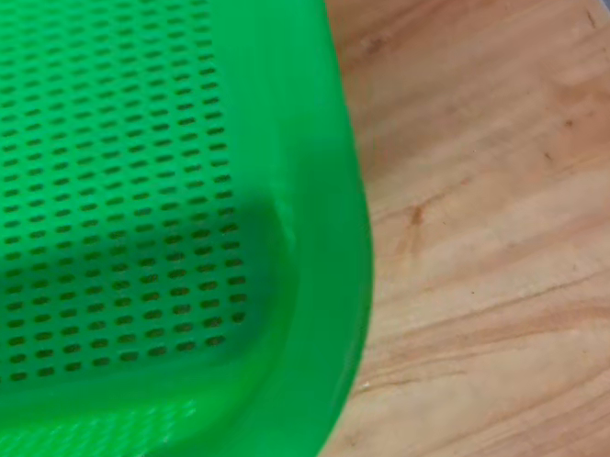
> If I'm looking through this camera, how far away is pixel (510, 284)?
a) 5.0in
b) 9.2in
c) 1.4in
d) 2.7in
b) 9.2in
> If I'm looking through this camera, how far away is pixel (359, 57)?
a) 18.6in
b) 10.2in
b) 10.2in
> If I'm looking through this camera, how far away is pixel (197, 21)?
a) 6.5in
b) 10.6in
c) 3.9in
b) 10.6in
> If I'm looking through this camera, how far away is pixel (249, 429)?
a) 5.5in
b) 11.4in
a) 5.5in
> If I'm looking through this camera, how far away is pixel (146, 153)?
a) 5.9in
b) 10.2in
b) 10.2in
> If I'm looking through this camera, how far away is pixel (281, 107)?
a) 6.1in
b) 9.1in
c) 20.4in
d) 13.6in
a) 6.1in
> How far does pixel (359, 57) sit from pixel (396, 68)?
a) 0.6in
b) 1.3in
a) 0.6in
